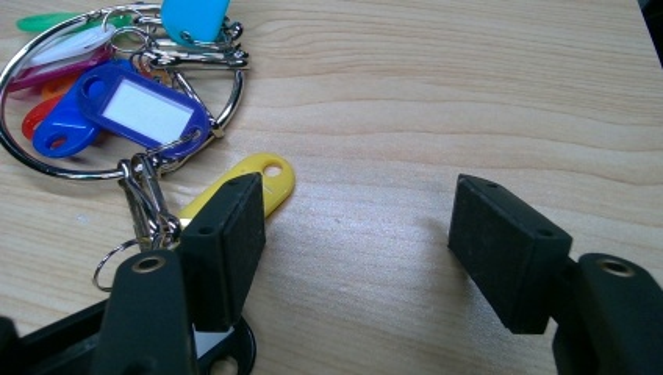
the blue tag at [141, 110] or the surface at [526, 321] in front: The surface at [526, 321].
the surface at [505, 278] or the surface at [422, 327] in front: The surface at [505, 278].
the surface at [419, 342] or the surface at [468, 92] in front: The surface at [419, 342].
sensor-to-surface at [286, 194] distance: 115 mm.
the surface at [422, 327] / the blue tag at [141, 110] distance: 113 mm.
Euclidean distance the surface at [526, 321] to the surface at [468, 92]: 98 mm.
